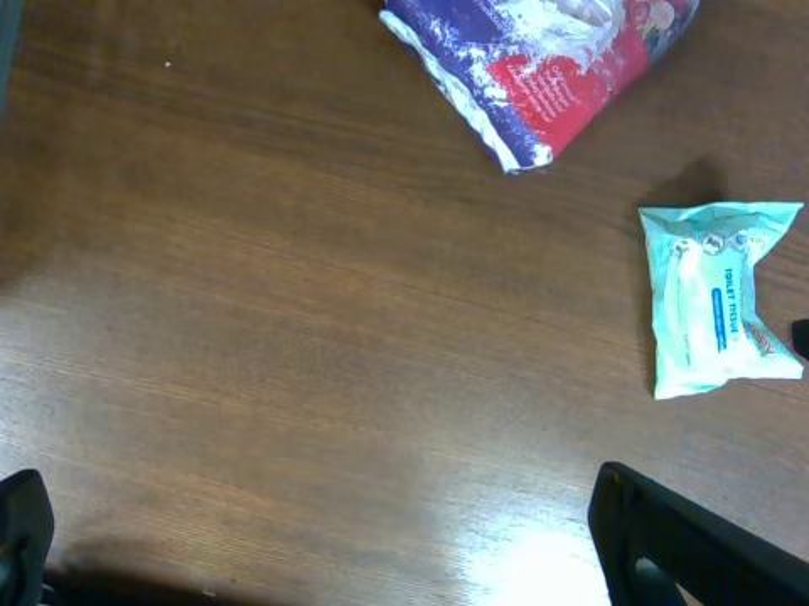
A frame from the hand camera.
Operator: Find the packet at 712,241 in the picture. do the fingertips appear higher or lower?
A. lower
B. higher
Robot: A
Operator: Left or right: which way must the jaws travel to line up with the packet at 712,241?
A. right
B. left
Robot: A
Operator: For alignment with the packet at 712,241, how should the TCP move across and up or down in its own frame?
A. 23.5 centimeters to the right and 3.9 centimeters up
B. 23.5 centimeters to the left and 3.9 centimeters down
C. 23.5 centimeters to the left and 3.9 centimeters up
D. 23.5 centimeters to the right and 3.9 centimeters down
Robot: D
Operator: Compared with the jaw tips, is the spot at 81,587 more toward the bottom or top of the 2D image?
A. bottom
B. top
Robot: A
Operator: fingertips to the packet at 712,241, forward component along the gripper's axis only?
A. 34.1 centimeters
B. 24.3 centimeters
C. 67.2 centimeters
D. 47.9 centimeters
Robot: B
